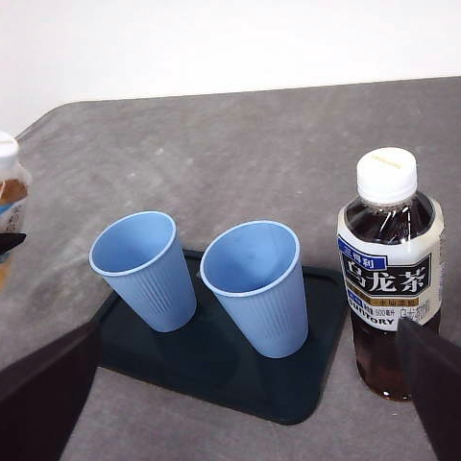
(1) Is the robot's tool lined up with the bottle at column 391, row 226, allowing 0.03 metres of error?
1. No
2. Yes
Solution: 1
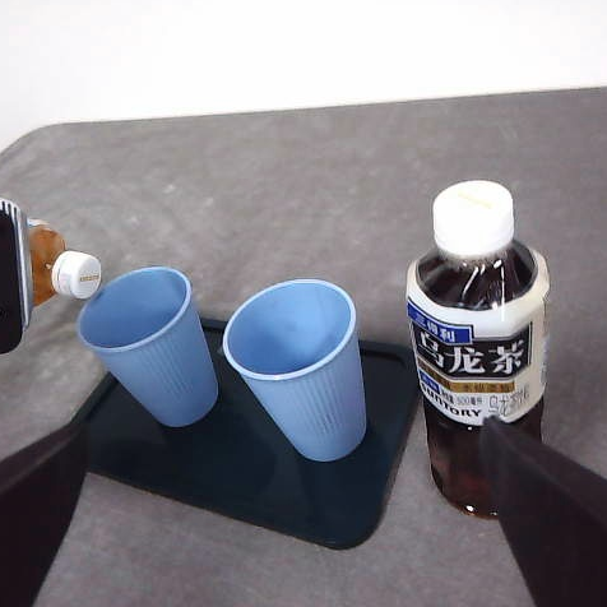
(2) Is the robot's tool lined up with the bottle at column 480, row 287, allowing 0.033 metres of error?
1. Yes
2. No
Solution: 2
